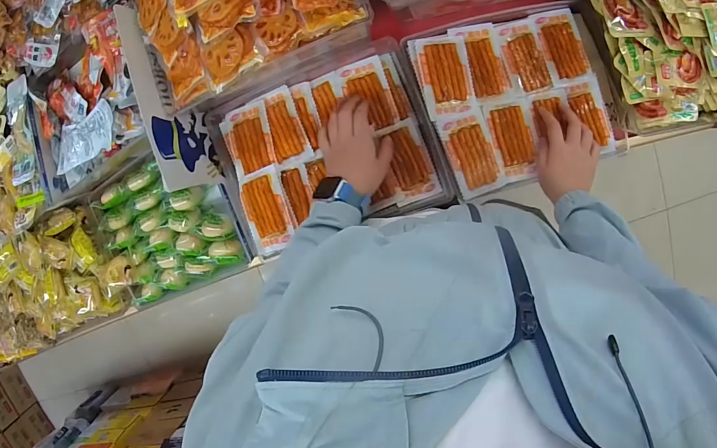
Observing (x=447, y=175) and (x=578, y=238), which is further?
(x=447, y=175)

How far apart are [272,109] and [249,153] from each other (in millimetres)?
73

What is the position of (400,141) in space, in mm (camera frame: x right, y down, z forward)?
(61, -123, 585)

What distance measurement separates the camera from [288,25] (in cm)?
44.3

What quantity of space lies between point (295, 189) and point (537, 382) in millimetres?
458

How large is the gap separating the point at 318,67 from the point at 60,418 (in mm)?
2758

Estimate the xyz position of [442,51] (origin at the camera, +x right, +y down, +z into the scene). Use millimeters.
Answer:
(115, -245, 520)

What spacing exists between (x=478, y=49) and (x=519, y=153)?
16.4 centimetres

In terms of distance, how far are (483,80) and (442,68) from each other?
62 mm

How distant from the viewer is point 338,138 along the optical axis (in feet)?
1.770

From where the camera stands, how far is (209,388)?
0.256 m

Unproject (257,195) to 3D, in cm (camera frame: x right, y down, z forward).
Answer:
(-14.7, -4.3, 57.5)

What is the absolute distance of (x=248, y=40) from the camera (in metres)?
0.444

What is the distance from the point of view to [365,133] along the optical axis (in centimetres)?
53.4

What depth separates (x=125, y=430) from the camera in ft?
3.895

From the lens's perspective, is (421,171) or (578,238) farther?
(421,171)

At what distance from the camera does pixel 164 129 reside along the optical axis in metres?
0.484

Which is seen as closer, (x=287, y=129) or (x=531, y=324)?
(x=531, y=324)

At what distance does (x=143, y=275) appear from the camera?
0.662 meters

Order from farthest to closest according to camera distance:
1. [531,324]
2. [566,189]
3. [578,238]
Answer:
[566,189], [578,238], [531,324]

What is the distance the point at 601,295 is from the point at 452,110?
36.9 centimetres

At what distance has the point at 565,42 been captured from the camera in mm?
504

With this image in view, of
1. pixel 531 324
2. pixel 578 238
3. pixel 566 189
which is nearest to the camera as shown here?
pixel 531 324
